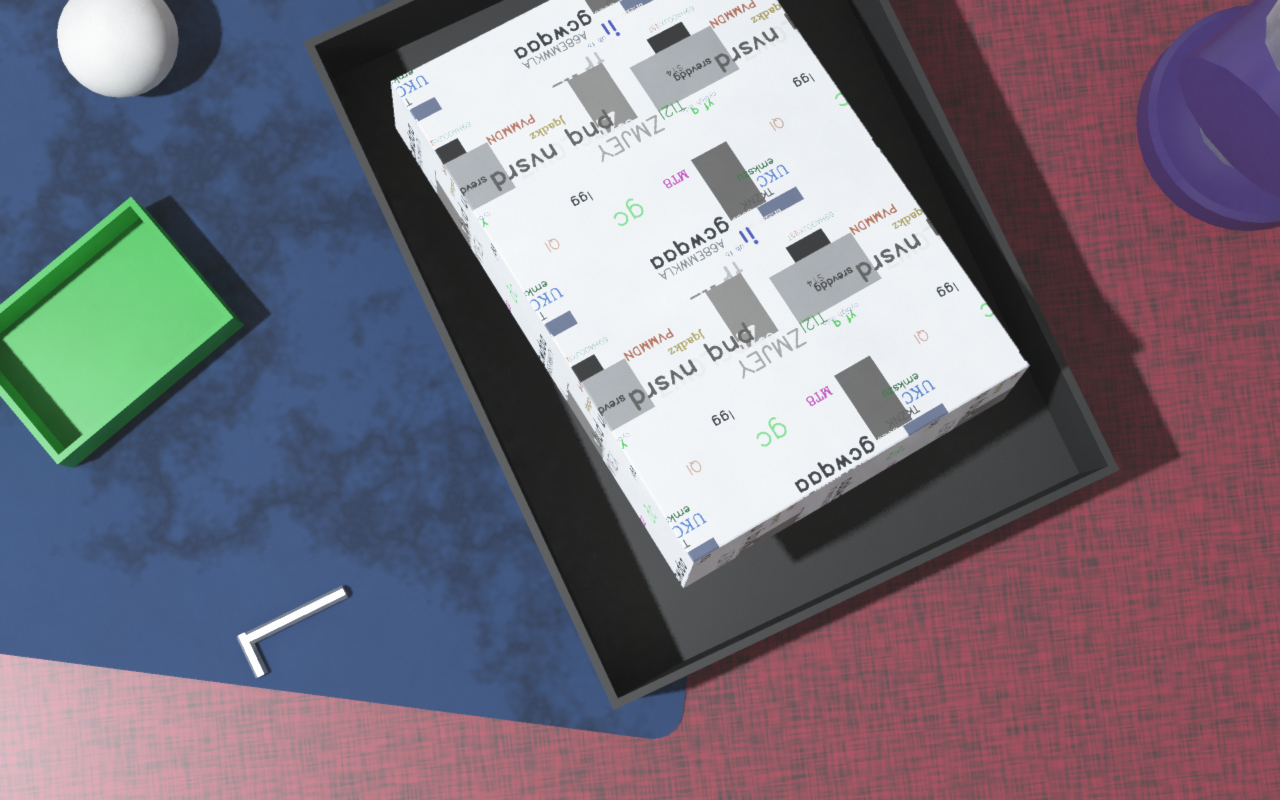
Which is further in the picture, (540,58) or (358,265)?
(358,265)

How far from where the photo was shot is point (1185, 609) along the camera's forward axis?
1173mm

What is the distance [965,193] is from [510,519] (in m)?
0.315

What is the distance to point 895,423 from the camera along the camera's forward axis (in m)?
1.037

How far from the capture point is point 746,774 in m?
1.163

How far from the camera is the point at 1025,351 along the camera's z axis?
1.167 metres

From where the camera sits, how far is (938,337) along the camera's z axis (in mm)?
1053

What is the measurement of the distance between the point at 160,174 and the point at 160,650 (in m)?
0.274

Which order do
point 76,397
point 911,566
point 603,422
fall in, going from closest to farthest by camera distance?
point 603,422
point 911,566
point 76,397

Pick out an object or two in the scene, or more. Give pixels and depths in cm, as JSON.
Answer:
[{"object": "hex key", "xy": [283, 623], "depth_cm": 116.2}, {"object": "box", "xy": [704, 258], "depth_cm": 105.7}]

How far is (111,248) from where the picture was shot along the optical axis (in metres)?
1.185

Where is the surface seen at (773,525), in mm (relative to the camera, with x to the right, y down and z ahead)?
(68, 64, 1045)

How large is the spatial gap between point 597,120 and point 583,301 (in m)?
0.102

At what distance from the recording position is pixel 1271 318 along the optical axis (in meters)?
1.188

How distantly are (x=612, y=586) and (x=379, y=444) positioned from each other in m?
0.156

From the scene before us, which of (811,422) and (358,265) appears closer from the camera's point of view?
(811,422)

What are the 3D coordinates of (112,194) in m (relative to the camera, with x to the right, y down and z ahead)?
(-0.306, -0.119, 1.191)

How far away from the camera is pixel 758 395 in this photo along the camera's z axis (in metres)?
1.036
